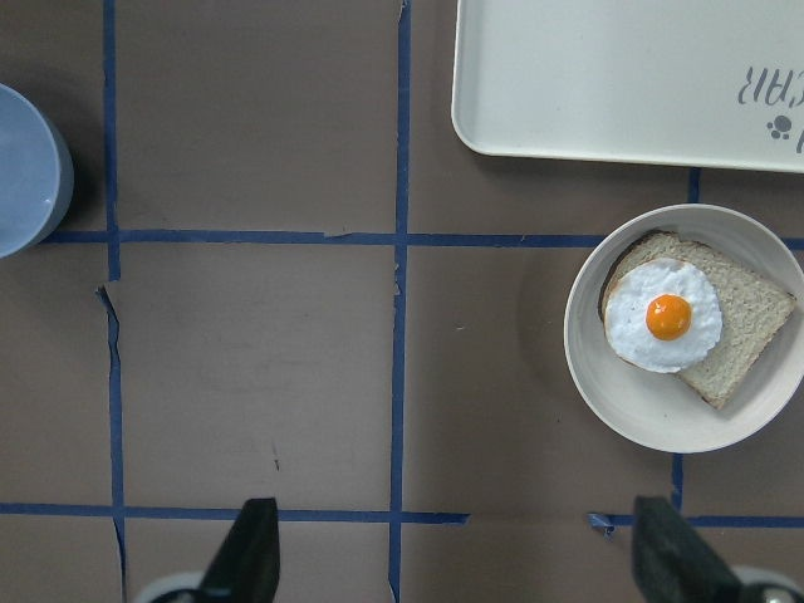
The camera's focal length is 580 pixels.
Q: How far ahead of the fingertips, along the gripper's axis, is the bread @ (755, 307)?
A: roughly 30.9 centimeters
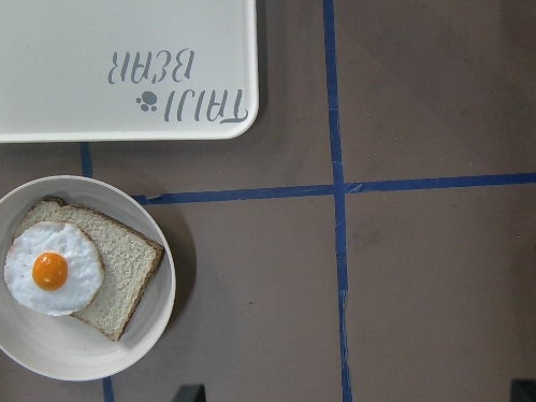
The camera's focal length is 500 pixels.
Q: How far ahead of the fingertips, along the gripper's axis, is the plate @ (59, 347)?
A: roughly 32.6 centimeters
